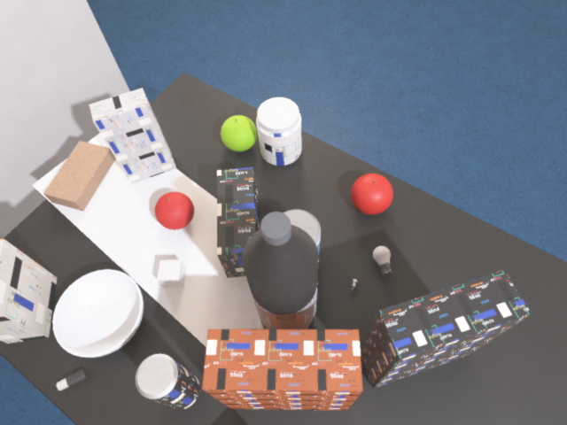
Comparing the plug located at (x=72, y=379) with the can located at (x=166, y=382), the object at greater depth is the plug.
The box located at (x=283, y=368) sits 46.3 cm from the camera.
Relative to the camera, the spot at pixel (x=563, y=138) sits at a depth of 163.1 cm.
